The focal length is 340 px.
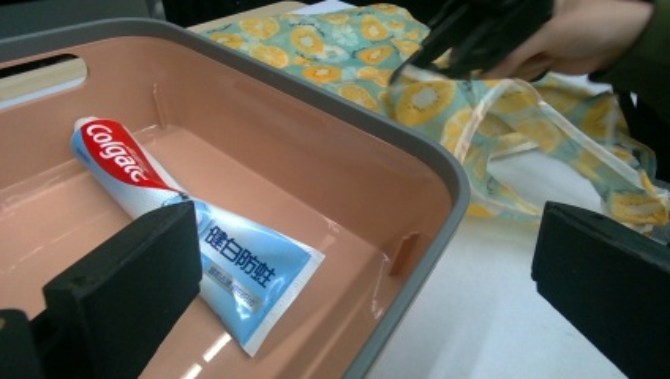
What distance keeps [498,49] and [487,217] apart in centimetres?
12.7

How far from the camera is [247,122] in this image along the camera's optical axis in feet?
0.792

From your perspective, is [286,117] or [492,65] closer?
[286,117]

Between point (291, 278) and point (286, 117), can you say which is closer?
point (291, 278)

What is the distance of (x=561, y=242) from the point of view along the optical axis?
78 mm

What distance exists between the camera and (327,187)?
0.226 metres

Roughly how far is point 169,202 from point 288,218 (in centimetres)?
8.0

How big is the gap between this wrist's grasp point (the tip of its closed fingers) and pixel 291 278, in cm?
7.8

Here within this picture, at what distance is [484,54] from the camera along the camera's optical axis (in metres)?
0.263

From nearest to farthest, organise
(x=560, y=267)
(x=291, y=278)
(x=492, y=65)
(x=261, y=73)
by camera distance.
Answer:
(x=560, y=267) < (x=291, y=278) < (x=261, y=73) < (x=492, y=65)

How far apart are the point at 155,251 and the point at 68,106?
23.6cm

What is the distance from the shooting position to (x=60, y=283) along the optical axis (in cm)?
5.4

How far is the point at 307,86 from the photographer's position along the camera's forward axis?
0.640ft

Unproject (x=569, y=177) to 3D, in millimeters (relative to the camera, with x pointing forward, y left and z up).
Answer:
(302, -208, 11)

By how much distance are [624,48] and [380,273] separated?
266 millimetres

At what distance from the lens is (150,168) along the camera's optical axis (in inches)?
8.21

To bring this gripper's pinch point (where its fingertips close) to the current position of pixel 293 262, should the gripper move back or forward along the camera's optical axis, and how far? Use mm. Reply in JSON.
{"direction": "forward", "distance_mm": 64}

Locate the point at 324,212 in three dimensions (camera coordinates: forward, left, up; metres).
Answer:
(0.240, 0.007, -0.016)

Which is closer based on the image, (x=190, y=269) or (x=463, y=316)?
(x=190, y=269)

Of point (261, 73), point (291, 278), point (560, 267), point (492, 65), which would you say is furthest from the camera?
point (492, 65)

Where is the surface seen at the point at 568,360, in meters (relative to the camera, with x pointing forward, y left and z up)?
(0.189, -0.129, -0.095)

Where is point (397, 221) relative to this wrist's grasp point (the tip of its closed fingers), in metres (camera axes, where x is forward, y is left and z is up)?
(0.091, -0.027, -0.012)

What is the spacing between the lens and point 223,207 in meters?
0.240

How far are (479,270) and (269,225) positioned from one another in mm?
143

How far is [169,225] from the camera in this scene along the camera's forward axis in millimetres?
73

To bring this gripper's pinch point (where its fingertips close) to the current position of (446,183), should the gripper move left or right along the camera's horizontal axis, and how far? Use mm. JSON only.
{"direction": "right", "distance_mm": 44}

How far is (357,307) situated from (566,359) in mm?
119
